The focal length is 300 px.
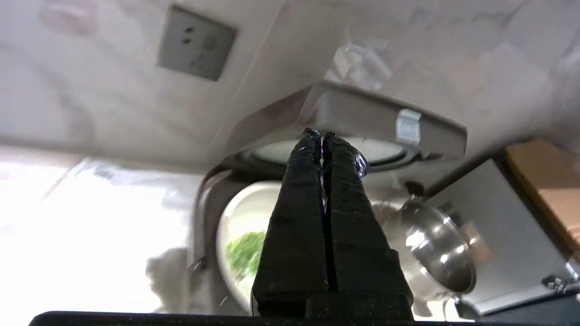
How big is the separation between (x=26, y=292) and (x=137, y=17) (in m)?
0.409

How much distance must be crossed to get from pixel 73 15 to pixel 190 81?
0.164m

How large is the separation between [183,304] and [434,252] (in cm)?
66.3

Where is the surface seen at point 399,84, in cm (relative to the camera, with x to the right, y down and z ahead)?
(22.1, -16.4, 59.8)

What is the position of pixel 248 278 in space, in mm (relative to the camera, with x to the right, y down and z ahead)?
(-73, 193, 501)

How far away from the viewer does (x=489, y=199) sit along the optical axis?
2.538 feet

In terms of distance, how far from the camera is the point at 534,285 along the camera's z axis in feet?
2.160

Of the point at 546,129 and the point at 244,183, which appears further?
the point at 546,129

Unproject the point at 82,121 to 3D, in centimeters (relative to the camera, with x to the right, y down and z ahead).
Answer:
(-34.6, -7.2, 48.6)

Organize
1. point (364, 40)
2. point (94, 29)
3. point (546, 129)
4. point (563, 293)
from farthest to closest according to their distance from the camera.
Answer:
point (546, 129), point (563, 293), point (364, 40), point (94, 29)

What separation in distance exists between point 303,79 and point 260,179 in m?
0.195

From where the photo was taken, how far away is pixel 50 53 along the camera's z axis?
393mm

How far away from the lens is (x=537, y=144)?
0.802 metres

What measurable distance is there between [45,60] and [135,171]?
0.245 m

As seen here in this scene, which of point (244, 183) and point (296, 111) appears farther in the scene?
point (244, 183)

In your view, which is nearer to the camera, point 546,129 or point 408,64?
point 408,64

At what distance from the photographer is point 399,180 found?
0.872 m

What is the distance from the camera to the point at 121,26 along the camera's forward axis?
388 mm

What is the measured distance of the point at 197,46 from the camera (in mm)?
432

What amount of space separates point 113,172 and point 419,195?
80.4 cm

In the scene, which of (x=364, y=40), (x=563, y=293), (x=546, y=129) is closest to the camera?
(x=364, y=40)

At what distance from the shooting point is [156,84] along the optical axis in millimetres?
466

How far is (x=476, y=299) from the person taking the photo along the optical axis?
0.760 meters
